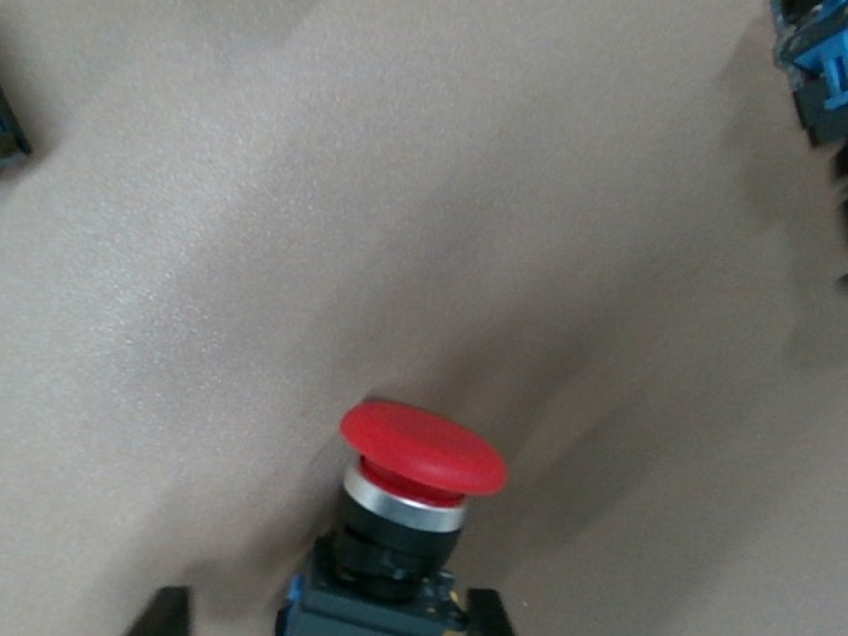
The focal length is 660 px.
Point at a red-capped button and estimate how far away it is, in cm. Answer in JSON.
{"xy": [414, 447], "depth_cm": 13.6}
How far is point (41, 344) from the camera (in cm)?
15.6
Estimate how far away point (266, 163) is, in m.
0.154
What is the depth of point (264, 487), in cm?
16.5
